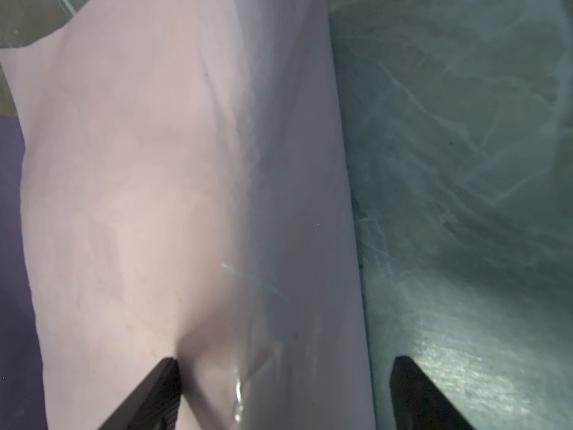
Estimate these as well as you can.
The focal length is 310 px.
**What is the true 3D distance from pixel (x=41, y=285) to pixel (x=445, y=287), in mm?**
Approx. 174 mm.

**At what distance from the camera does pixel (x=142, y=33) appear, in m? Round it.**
Approx. 0.09 m.

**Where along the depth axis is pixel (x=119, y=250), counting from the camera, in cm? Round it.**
Approx. 11 cm.

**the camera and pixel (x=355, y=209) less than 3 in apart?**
No.

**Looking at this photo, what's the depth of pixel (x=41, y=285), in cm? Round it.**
Approx. 14 cm.

